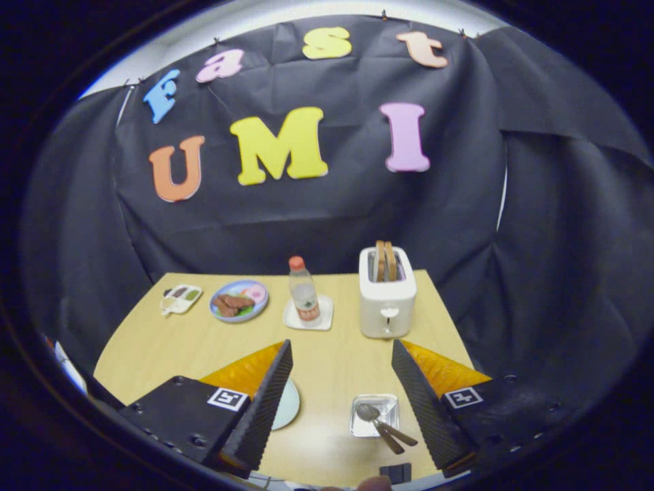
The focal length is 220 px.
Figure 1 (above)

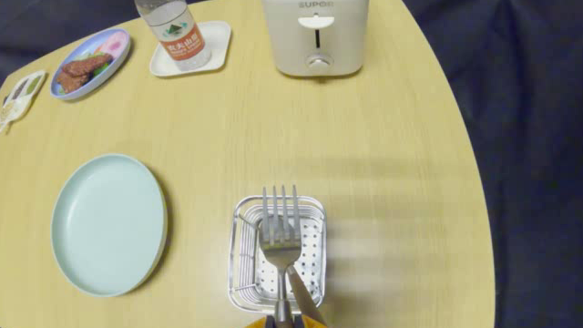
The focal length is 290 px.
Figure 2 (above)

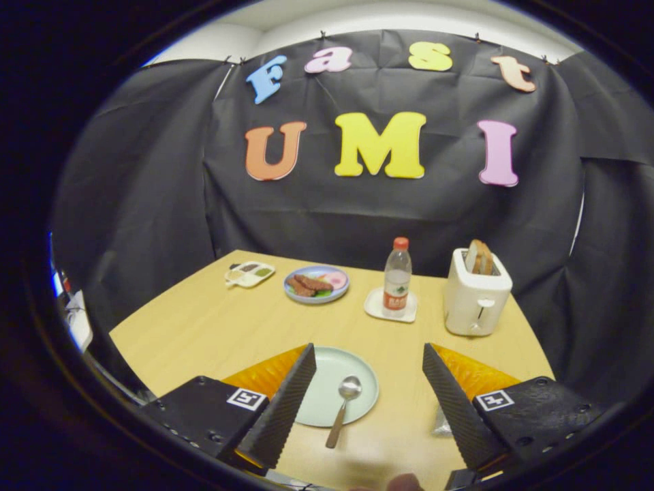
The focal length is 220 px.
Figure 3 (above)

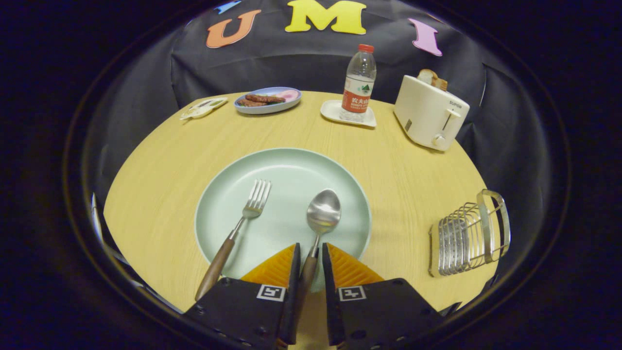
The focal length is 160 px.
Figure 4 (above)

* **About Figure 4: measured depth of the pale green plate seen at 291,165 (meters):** 0.222
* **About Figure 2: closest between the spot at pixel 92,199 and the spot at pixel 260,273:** spot at pixel 260,273
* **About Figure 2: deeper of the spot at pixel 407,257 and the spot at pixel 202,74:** spot at pixel 202,74
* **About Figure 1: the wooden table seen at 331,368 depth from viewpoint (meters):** 0.419
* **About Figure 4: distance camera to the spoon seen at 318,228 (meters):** 0.160
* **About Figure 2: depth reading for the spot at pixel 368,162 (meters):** 0.344
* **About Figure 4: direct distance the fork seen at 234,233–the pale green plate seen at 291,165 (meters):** 0.131
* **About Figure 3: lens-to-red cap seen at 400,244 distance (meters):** 0.433
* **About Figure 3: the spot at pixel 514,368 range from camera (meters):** 0.245
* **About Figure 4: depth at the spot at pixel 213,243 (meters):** 0.134
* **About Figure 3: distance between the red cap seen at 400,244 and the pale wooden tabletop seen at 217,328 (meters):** 0.517
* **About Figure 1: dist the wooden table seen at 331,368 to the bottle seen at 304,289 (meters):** 0.220
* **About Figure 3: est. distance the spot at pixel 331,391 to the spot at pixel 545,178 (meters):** 1.023
